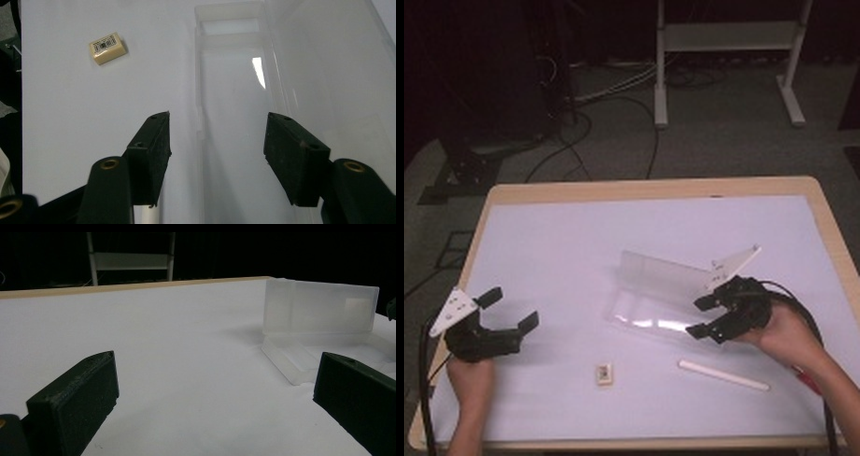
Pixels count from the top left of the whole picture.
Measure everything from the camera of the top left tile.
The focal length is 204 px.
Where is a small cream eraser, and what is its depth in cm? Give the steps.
Position in the image: (109, 48)
Edges: (91, 55), (122, 41)
Size in pixels = √((122 − 91)² + (55 − 41)²) = 34 px
Real size ≈ 3.4 cm
Depth = focal length × real size / size in pixels = 204 × 3.4 / 34 = 20.4 cm
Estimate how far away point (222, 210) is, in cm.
15.2
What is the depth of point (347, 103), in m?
0.18
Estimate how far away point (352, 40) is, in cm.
20.3
